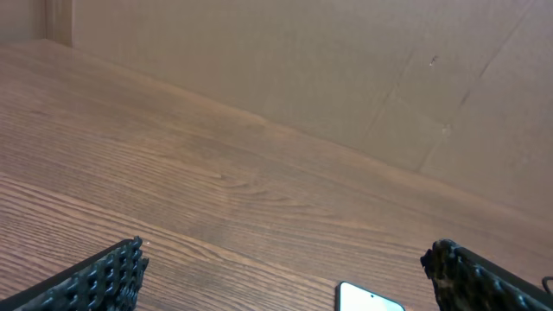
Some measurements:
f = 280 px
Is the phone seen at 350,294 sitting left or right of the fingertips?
right
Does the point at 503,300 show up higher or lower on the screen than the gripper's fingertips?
Lower.
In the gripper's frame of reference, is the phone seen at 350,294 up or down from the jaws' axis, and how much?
Down by 192 millimeters.
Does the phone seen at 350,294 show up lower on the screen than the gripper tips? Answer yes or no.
Yes.
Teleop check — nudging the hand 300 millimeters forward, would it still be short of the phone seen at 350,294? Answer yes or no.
No.
